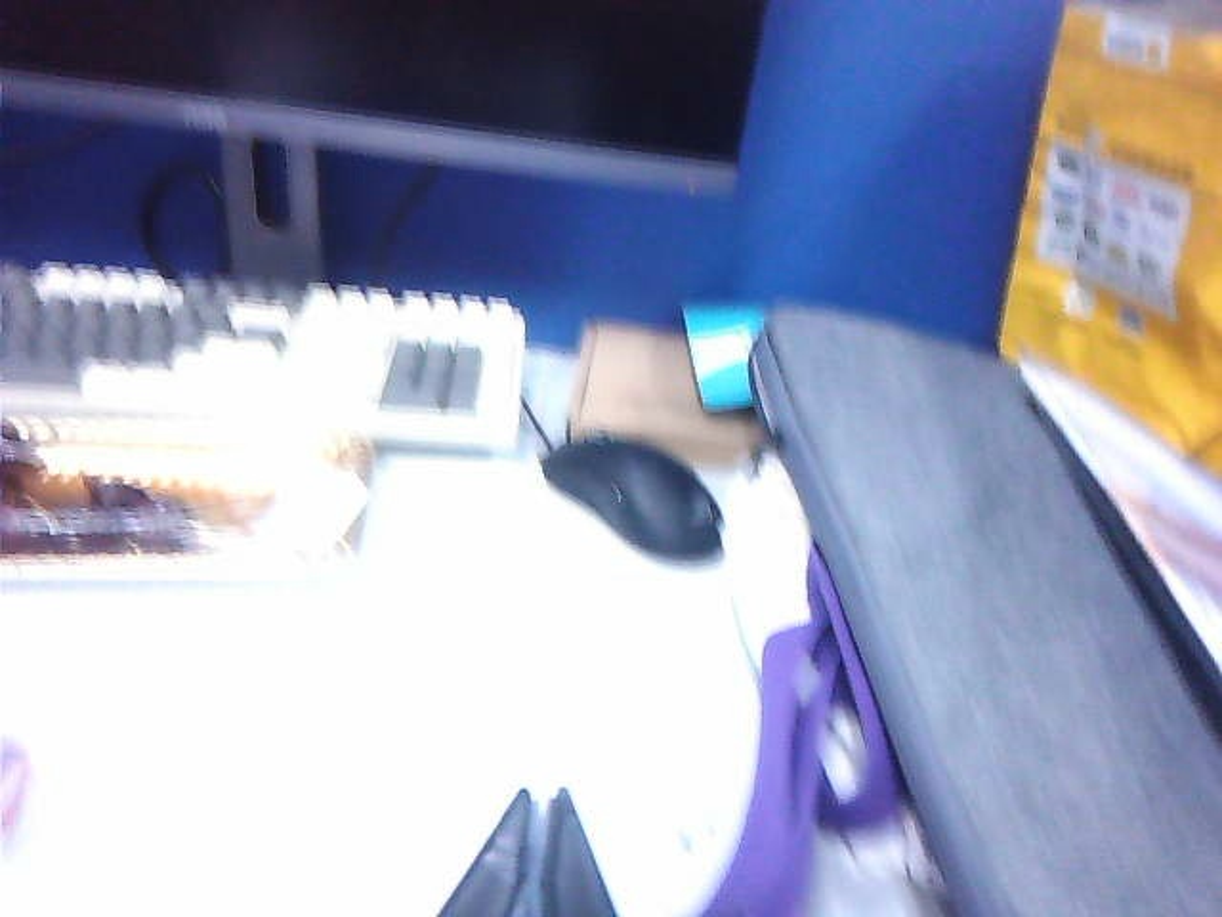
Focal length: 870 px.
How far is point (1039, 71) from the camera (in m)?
0.59
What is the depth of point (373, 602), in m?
0.41
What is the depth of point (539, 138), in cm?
50.2
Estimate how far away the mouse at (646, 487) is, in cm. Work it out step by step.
Actual size ~ 5.5 cm
Endpoints: (614, 531), (670, 456)
Size in pixels = sqrt((670 - 614)**2 + (531 - 456)**2) = 94 px
Distance from the camera = focal length * actual size / size in pixels = 870 * 5.5 / 94 = 50.9 cm
